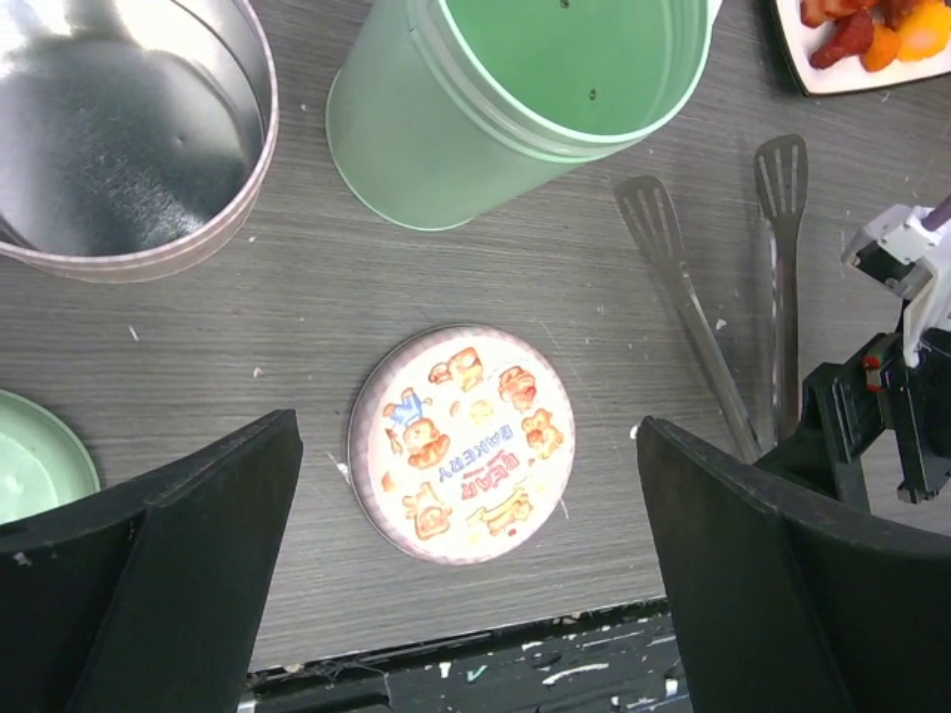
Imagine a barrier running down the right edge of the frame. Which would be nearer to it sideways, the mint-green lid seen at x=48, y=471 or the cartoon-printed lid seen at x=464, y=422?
the cartoon-printed lid
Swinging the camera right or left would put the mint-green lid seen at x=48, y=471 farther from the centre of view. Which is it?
right
